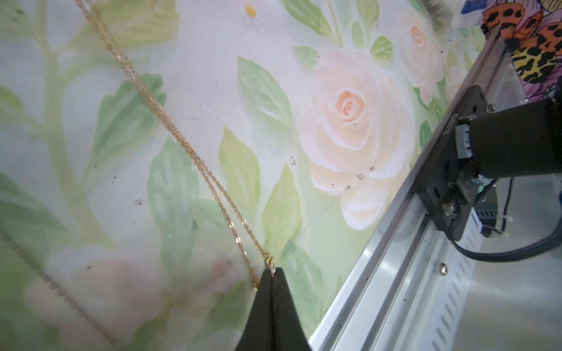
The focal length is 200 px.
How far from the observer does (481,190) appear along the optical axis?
0.230 metres

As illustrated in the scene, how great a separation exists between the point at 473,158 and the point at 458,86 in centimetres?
10.8

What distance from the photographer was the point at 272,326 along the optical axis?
66mm

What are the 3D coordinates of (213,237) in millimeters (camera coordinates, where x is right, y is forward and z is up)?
(-31, 100, -32)

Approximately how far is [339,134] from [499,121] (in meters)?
0.165

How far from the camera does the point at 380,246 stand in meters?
0.154

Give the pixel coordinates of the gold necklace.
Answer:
(182,142)

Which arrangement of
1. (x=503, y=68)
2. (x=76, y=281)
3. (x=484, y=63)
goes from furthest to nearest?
(x=503, y=68), (x=484, y=63), (x=76, y=281)

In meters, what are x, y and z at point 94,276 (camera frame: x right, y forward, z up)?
(-0.072, 0.079, -0.040)

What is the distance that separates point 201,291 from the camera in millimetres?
95

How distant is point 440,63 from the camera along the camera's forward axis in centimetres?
23.7

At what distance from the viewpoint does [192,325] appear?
9.1 centimetres

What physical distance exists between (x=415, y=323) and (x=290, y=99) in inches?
7.48

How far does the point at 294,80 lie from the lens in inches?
5.39

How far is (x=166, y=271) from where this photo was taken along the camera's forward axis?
0.090 metres

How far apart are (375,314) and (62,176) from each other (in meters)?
0.195

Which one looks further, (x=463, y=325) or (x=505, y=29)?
(x=505, y=29)

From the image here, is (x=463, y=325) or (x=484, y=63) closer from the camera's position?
(x=463, y=325)
